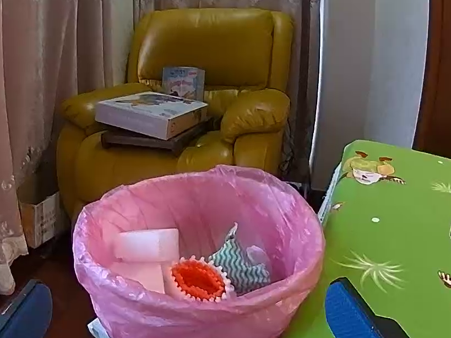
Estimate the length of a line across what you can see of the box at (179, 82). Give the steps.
Actual size ≈ 19.1 cm
Edge pixels: (162, 82), (204, 84)
Apparent size = sqrt((204 - 162)^2 + (84 - 82)^2) = 42 px
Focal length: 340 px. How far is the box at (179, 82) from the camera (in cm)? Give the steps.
Depth = focal length * actual size / apparent size = 340 * 19.1 / 42 = 154.6 cm
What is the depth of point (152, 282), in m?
0.359
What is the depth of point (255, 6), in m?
1.678
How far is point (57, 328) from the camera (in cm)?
103.4
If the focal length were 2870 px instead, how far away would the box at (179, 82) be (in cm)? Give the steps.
Depth = focal length * actual size / apparent size = 2870 * 19.1 / 42 = 1305.2 cm
